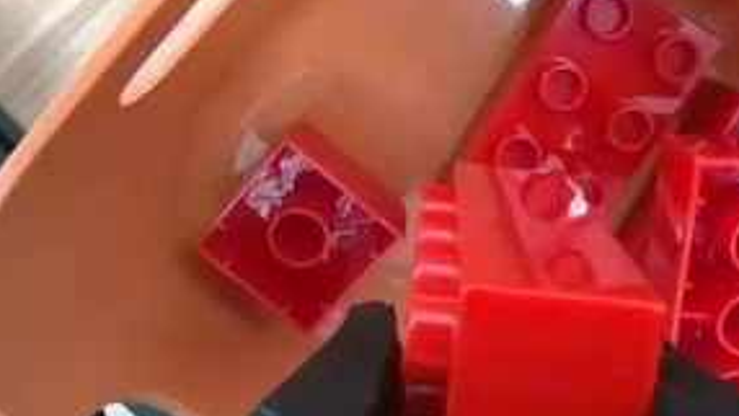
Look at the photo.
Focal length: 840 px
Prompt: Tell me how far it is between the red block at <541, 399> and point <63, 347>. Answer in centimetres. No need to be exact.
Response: 9 centimetres

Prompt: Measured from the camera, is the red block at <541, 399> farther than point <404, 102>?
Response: No

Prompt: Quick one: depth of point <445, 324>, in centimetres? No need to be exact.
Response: 8 centimetres

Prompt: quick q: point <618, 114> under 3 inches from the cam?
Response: No

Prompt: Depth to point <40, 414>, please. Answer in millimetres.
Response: 132 millimetres

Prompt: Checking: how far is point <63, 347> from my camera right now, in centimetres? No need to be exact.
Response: 14 centimetres

